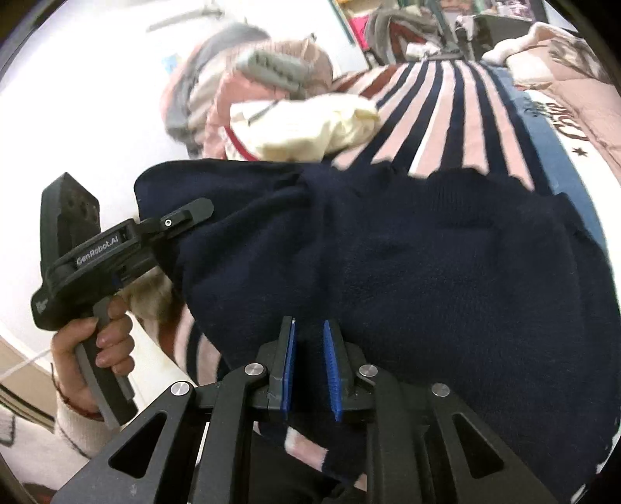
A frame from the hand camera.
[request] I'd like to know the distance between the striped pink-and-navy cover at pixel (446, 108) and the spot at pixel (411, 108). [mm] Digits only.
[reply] 87
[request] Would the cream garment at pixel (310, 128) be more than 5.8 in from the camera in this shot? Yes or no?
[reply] Yes.
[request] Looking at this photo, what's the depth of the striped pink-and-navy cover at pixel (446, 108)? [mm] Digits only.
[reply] 370
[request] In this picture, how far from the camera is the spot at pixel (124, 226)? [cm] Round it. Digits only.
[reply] 11
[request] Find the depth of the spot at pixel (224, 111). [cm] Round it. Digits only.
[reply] 49
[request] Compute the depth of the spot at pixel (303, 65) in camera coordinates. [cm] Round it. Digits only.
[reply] 47
